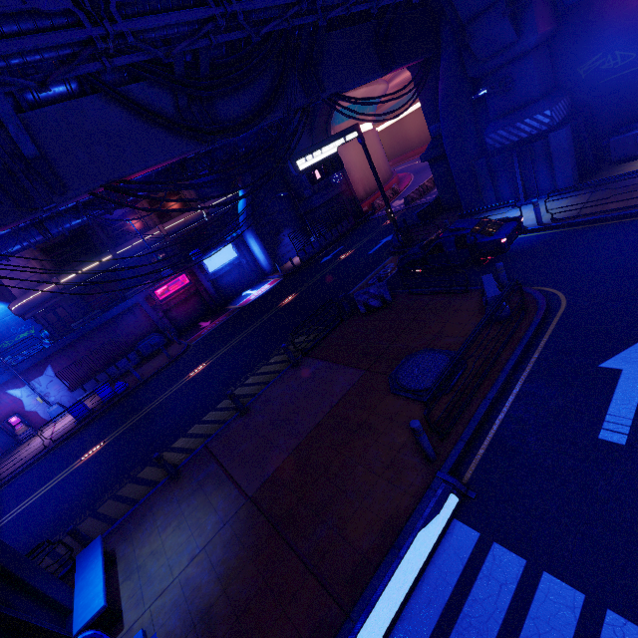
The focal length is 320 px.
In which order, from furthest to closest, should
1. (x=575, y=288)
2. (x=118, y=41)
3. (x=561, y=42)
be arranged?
(x=561, y=42), (x=575, y=288), (x=118, y=41)

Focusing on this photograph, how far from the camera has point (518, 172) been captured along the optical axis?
50.8 feet

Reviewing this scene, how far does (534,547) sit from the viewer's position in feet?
16.0

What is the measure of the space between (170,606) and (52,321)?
1274 inches

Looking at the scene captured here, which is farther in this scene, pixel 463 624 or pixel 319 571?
pixel 319 571

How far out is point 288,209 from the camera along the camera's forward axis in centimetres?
3281

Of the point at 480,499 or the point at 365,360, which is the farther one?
the point at 365,360

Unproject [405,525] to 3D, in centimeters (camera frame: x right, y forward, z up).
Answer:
(158, 584, -379)

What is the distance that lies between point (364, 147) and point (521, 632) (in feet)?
63.4

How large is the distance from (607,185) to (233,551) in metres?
18.9

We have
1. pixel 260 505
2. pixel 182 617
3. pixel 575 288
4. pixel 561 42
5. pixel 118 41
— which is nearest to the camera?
pixel 118 41

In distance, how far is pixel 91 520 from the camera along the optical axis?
1098 cm

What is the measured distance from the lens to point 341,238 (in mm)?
31094

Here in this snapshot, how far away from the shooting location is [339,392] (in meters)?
10.2

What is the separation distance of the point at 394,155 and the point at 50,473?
75.4 meters

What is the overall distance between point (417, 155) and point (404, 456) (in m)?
70.3

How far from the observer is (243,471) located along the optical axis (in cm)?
916

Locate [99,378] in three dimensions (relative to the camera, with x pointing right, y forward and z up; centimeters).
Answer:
(-1725, 2503, -465)

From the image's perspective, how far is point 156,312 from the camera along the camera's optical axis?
91.2 feet

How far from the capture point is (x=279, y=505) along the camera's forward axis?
7539 millimetres

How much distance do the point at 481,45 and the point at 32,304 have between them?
3606 centimetres

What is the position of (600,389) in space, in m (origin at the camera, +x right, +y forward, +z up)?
(5.71, 6.47, -1.43)

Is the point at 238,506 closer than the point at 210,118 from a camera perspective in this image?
Yes
